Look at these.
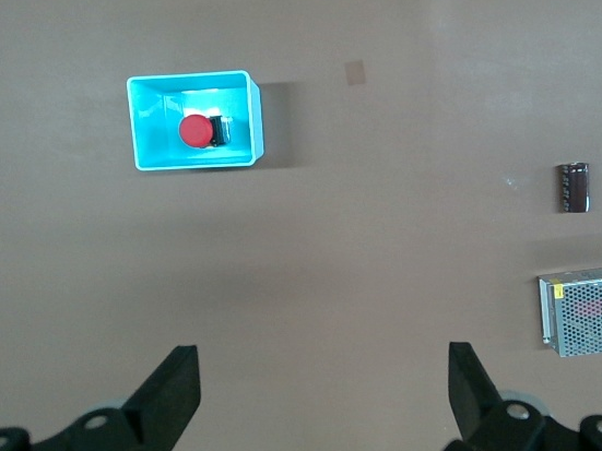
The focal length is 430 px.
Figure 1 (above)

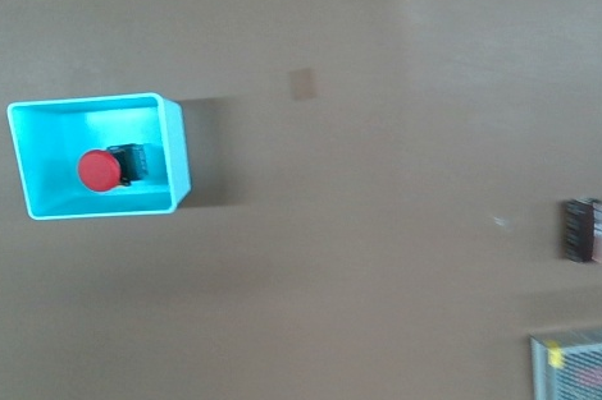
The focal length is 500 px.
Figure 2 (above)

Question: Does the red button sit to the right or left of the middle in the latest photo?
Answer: left

